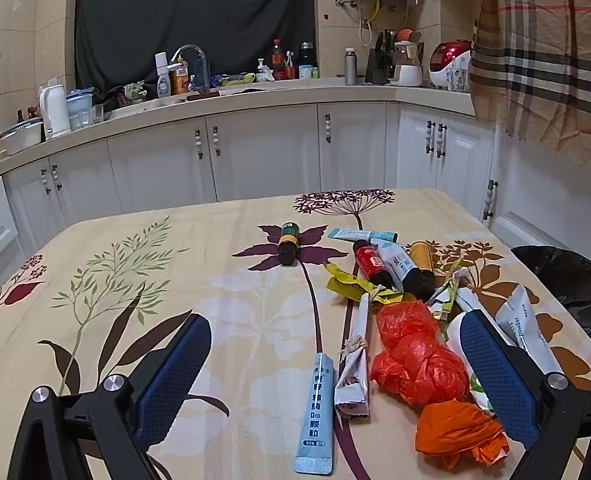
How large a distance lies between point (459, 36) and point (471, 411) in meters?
1.682

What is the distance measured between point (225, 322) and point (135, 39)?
6.023 feet

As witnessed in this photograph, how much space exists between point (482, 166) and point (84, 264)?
3.090 ft

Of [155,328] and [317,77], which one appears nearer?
[155,328]

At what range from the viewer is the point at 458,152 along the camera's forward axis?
0.832 meters

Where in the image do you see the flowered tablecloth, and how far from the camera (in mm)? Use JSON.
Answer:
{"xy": [79, 321], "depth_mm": 272}

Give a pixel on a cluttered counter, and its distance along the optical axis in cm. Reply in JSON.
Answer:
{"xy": [234, 93], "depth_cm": 104.6}

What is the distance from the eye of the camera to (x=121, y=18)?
4.061ft

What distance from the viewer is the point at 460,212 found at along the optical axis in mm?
421

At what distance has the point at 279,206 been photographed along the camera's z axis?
49.5cm

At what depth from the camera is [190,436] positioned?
0.559ft

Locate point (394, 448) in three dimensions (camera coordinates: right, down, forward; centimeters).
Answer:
(5.7, 13.0, 15.2)

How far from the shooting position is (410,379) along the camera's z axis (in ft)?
0.539

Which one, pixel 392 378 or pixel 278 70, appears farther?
pixel 278 70

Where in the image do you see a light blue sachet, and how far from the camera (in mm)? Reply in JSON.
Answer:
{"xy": [316, 416], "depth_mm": 172}

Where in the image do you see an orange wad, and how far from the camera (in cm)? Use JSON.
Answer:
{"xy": [458, 434], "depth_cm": 12.1}

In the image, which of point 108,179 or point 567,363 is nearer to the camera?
point 567,363

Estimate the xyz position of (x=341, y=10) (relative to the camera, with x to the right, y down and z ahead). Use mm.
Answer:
(214, -1282, 1362)

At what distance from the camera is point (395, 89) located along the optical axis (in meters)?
1.091

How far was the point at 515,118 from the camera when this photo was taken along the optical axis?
0.511 meters

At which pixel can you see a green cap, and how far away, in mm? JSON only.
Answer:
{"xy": [288, 241], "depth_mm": 353}

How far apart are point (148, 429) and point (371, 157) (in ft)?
4.265

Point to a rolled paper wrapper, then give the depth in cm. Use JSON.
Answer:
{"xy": [355, 361], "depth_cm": 20.4}
